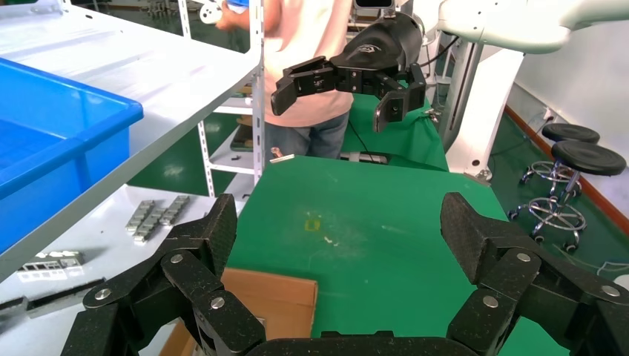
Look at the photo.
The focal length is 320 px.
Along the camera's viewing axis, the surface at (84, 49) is 61.3 centimetres out.
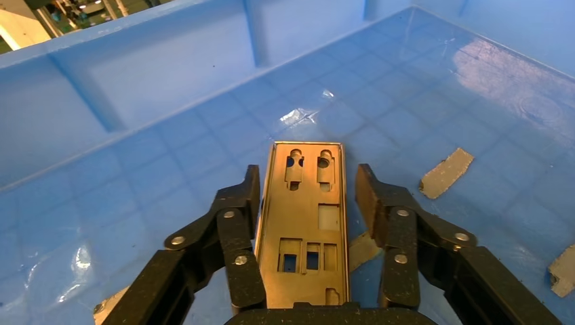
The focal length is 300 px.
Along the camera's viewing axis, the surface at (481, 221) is 15.6 centimetres out.
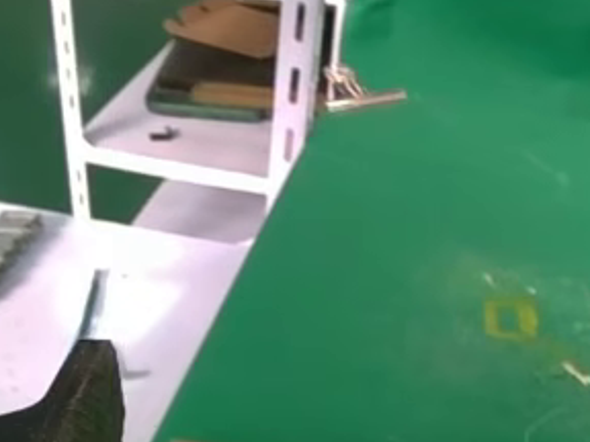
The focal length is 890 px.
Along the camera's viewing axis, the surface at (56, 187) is 221.3 centimetres out.
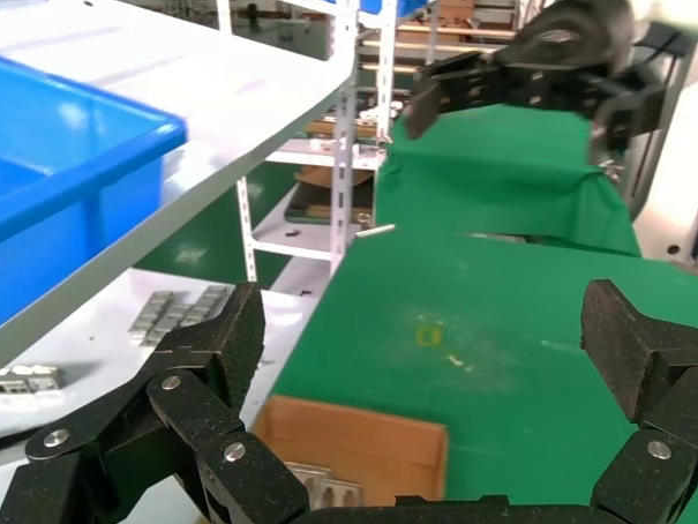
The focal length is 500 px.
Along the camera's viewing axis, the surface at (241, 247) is 246.5 centimetres out.
